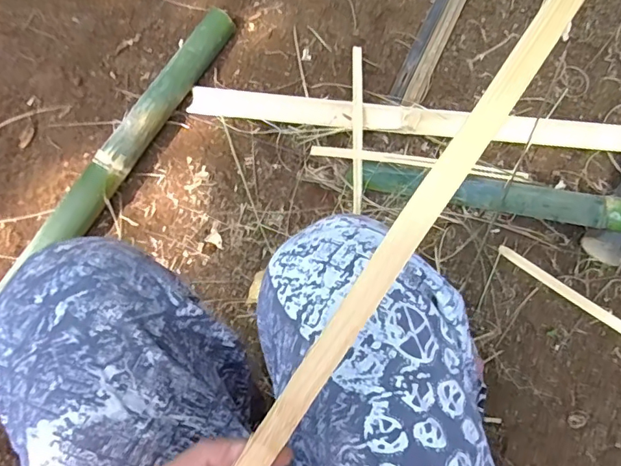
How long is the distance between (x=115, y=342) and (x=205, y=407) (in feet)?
0.283

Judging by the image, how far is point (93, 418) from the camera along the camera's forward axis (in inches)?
12.59

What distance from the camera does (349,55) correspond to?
878mm

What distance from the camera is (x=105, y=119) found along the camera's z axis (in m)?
0.923

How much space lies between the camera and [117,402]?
1.066 feet

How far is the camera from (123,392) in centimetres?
32.7

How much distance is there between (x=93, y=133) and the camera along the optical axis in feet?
2.983

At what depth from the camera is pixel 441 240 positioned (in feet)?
2.510

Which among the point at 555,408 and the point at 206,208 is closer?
the point at 555,408

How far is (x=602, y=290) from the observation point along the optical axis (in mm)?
732

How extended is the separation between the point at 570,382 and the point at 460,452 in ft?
1.503

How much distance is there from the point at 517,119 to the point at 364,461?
62.6cm

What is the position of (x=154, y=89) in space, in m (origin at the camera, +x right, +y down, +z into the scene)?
(-0.260, -0.244, 0.850)

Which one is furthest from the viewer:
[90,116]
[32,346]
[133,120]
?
[90,116]

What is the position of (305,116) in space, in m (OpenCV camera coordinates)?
(-0.007, -0.204, 0.860)

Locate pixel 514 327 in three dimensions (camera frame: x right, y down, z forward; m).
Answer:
(0.306, 0.140, 0.734)

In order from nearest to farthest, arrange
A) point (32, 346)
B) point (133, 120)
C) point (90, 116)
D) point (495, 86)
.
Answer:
point (495, 86) < point (32, 346) < point (133, 120) < point (90, 116)

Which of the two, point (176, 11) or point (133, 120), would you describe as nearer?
point (133, 120)

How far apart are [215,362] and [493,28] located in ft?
2.498

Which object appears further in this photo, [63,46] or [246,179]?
[63,46]

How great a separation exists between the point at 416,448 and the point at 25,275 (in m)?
0.275

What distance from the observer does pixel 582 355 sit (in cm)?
71.0

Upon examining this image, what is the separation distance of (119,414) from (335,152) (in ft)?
1.928
